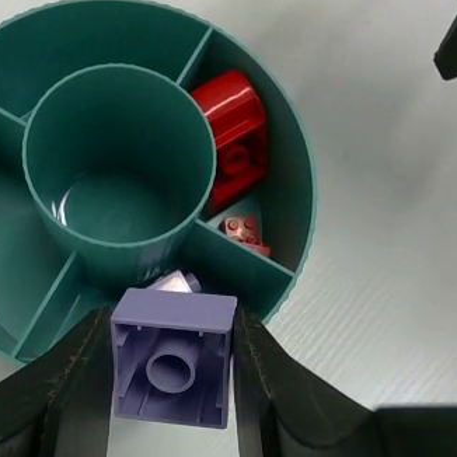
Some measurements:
Under the convention that brightness falls off with distance from the lens in a depth image, which object shows up more dimly, the central cup or the purple lego at pixel x=170, y=334?
the central cup
Is a rightward sweep from the image centre the one that risks meeting the round teal plastic dish at pixel x=60, y=161?
no
If the camera focused exactly on the central cup, would the purple lego at pixel x=170, y=334 be blurred because it lies behind the focus or in front of the focus?
in front of the focus
If the robot shifts sideways to the camera's right, does it go toward or away from the central cup?
away from
